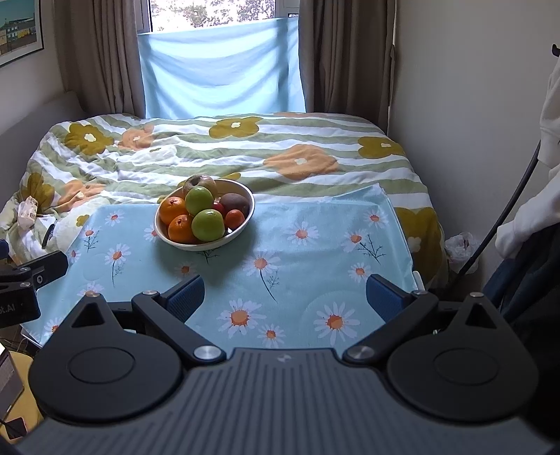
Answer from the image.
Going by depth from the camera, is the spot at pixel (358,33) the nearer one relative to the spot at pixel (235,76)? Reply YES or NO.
YES
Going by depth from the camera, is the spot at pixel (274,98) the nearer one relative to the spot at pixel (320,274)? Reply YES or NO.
NO
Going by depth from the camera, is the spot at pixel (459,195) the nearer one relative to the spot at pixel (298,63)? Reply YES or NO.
YES
